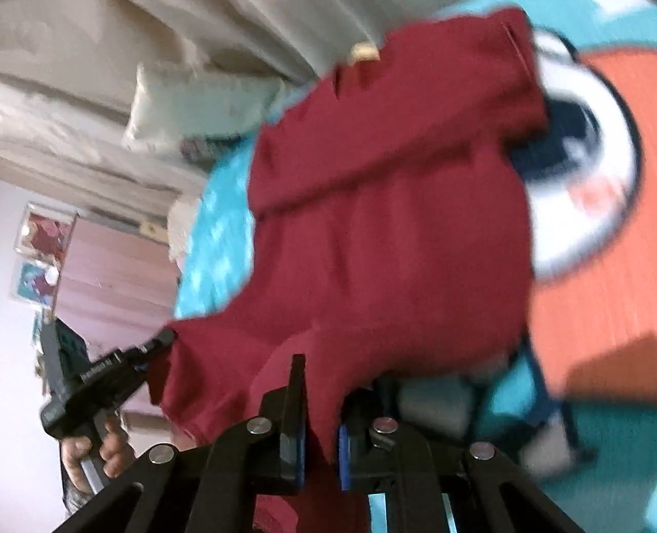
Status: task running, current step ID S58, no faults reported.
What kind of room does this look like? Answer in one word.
Bedroom
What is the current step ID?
The current step ID is S58.
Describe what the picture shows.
A black gripper is at a dark red garment lying on a colorful cartoon-print blanket, while a hand at the left holds another black gripper device.
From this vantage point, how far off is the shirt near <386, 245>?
Roughly 20.6 cm.
